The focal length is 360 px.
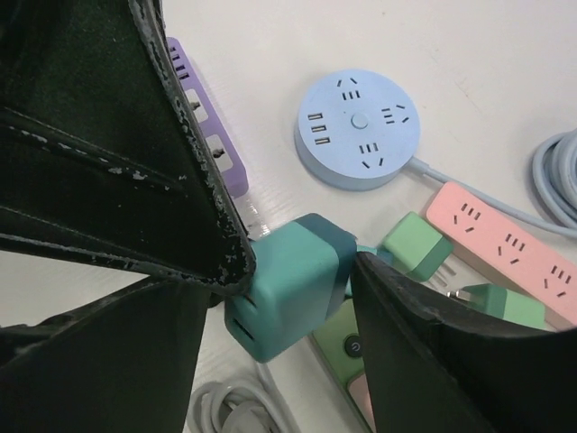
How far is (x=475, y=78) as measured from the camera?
36.0cm

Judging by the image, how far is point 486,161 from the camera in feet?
1.091

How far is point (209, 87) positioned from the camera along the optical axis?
34.0cm

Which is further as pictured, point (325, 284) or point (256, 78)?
point (256, 78)

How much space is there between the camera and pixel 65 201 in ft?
0.260

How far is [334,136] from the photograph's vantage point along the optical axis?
0.982 feet

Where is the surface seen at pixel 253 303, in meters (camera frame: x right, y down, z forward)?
(-0.010, 0.028, 0.110)

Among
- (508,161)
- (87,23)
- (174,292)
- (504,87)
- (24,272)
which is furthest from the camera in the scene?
(504,87)

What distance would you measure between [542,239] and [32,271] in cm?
43.3

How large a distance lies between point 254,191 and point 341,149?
8.3cm

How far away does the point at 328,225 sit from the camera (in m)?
0.133

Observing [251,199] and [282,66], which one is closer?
[251,199]

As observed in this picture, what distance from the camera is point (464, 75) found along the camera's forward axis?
0.360 m

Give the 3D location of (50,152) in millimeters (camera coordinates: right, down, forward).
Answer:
(-51, -13, 76)

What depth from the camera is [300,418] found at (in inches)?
10.32

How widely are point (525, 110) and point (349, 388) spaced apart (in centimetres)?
31.9

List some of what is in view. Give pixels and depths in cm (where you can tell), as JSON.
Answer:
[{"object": "round blue socket hub", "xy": [359, 131], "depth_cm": 30.2}, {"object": "pink strip", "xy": [509, 239], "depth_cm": 28.2}, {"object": "teal plug", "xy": [288, 284], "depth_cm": 10.9}, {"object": "purple strip", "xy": [203, 117]}]

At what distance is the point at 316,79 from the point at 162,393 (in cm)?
31.7
